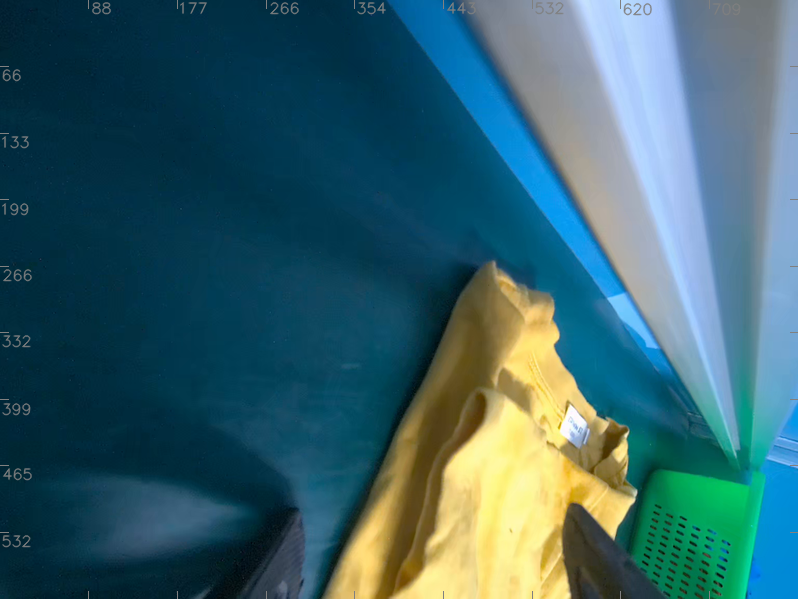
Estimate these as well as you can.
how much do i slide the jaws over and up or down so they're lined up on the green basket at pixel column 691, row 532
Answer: Move 26.6 cm to the right and 27.6 cm down.
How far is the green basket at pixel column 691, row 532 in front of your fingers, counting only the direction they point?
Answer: 15.5 cm more.
